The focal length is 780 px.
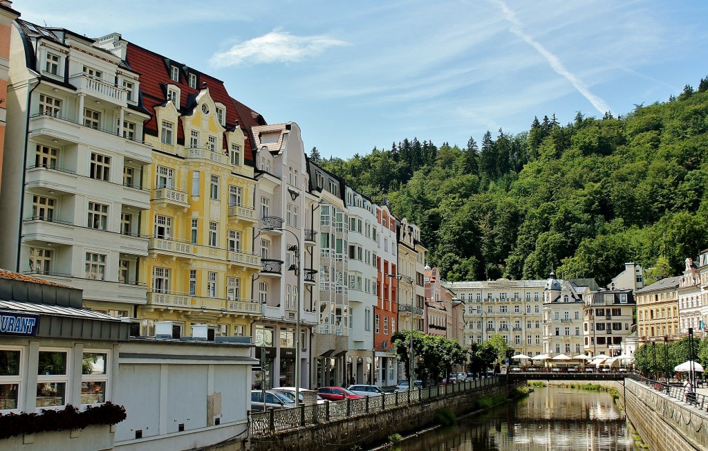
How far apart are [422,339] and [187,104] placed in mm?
28139

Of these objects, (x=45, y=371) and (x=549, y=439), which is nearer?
(x=45, y=371)

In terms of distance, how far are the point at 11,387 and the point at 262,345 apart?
32932 millimetres

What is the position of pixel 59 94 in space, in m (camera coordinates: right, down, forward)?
(-14.58, -6.48, 38.38)

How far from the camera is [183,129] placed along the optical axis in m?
46.3

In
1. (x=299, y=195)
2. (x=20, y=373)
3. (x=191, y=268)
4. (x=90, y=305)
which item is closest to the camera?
(x=20, y=373)

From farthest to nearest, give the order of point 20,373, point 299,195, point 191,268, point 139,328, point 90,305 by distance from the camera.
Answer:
point 299,195, point 191,268, point 90,305, point 139,328, point 20,373

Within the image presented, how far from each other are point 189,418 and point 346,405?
41.8 ft

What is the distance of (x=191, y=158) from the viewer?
1799 inches

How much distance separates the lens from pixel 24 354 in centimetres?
1786

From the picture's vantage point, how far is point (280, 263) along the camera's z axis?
174 ft

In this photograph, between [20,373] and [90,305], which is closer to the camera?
[20,373]

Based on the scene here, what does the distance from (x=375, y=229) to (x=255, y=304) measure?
27252mm

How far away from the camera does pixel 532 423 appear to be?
200 ft

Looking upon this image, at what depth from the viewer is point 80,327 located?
745 inches

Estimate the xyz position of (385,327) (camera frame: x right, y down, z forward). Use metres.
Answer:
(3.09, 10.01, 76.19)

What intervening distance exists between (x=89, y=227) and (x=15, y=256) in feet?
12.2

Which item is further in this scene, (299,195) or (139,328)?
(299,195)

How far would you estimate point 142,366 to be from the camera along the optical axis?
2309 cm

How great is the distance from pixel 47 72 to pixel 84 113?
2.76 m

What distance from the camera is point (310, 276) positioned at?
58.3 m

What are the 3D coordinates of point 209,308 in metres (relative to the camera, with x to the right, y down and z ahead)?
(-8.39, 4.83, 44.97)

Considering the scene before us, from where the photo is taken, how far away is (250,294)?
1980 inches
